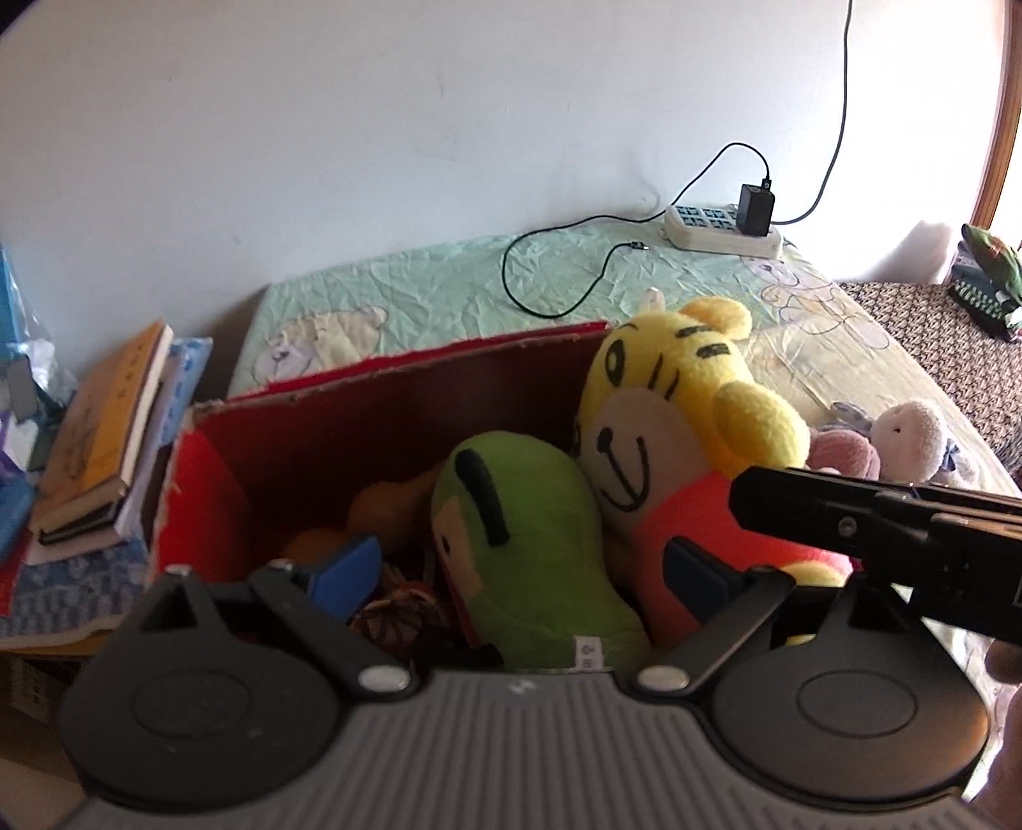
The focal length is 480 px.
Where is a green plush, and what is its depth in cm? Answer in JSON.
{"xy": [516, 517], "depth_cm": 18.3}
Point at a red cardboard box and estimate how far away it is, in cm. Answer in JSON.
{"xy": [267, 465], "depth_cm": 25.0}
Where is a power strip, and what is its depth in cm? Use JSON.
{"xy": [694, 228], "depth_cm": 57.0}
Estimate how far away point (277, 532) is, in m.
0.274
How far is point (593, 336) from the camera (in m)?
0.246
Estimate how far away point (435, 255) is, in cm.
58.5
